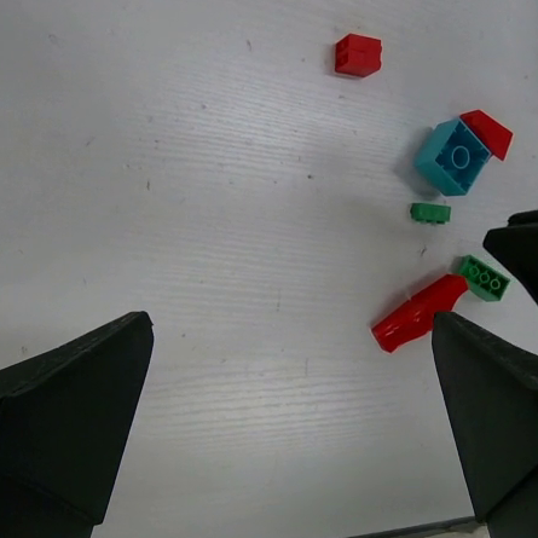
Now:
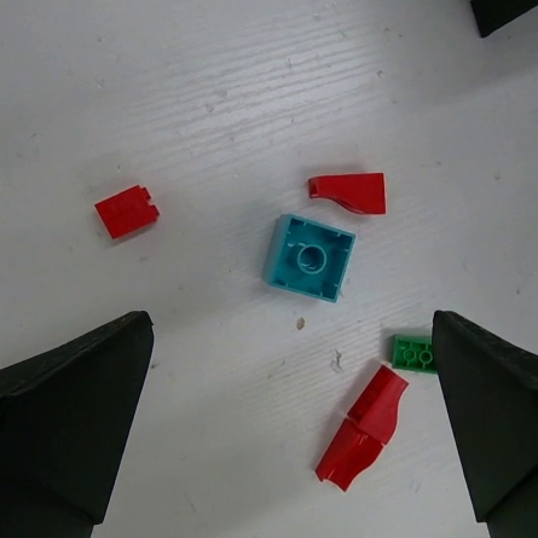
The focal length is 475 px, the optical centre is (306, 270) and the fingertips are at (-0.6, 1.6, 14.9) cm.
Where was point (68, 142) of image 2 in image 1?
out of view
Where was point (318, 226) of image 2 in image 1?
[473, 136]
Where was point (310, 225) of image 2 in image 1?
[468, 132]
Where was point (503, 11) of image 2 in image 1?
out of view
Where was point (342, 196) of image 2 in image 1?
[486, 133]
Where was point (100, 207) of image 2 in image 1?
[351, 38]
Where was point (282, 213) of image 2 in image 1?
[443, 121]
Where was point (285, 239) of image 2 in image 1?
[451, 134]
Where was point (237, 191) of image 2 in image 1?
[421, 91]
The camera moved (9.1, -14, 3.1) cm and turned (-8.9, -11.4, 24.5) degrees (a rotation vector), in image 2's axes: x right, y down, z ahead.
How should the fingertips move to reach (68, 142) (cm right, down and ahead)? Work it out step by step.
Match in image 1: out of view, so can't triangulate
Depth by eye ~ 19.6 cm
Right of the camera ~ -10.0 cm
Down from the camera ~ -5.4 cm
Offset = (right, down, depth) - fingertips = (-10.0, -5.4, 19.6) - (-0.6, 1.6, 14.9) = (-9.4, -7.0, 4.7) cm
Would the fingertips close on that exact spot? no
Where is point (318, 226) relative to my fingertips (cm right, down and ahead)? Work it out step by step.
Match in image 1: (473, 136)
Lens distortion: small
With the camera's turn undone = (473, 136) rotated by (8.9, 11.4, -24.5) degrees = (500, -52)
Parallax in y = -52 - 226 = -278 px
Pixels from centre = -52 - 270 = -322 px
Depth = (focal length * move down - pixels from centre * move ahead) / parallax = (475 * (-14) - (-322) * 3.1) / (-278) = (-6650 - (-998.2)) / (-278) = -5651.8 / (-278) = 20.3 cm
Right of the camera = (x - centre x) * depth / focal length = (318 - 306) * 20.3 / 475 = 0.5 cm
Down from the camera = (y - centre y) * depth / focal length = (226 - 270) * 20.3 / 475 = -1.9 cm
Offset = (right, down, depth) - fingertips = (0.5, -1.9, 20.3) - (-0.6, 1.6, 14.9) = (1.1, -3.5, 5.4) cm
Would the fingertips close on that exact spot? no
